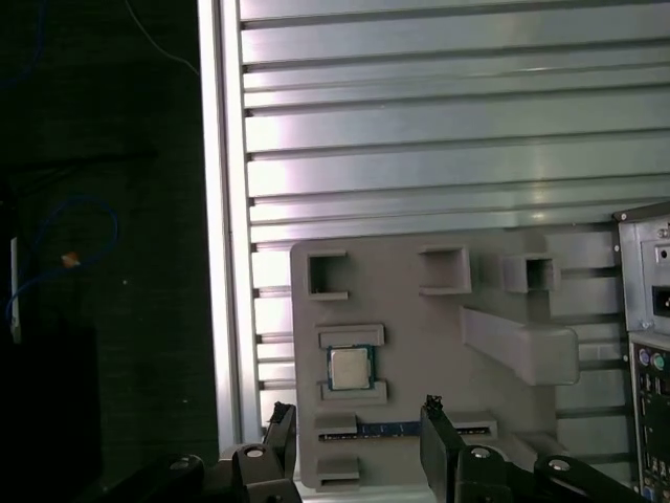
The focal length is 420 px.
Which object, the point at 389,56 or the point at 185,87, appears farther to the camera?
the point at 185,87

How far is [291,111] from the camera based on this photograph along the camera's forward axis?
367mm

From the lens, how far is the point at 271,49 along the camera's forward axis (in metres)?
0.369

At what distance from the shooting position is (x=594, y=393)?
35.3 cm

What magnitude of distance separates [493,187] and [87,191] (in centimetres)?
124.8

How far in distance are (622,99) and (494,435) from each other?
31.0 cm

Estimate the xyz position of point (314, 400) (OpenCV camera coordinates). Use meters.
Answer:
(-0.018, 0.121, 0.348)

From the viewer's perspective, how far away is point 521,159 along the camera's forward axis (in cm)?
36.1

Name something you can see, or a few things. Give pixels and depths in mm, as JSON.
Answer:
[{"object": "grey fixture", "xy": [419, 335], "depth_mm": 351}, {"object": "cpu", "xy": [348, 367], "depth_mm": 337}]

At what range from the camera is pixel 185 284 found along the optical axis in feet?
3.995

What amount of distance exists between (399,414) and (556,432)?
0.443 ft

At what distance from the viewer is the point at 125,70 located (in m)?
1.245

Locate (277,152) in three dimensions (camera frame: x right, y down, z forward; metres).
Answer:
(-0.051, -0.092, 0.367)

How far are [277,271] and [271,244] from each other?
0.081 feet

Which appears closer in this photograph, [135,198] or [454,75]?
[454,75]

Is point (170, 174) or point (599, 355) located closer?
point (599, 355)

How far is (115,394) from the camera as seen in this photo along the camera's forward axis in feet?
3.955

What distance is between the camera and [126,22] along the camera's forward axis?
1251 millimetres
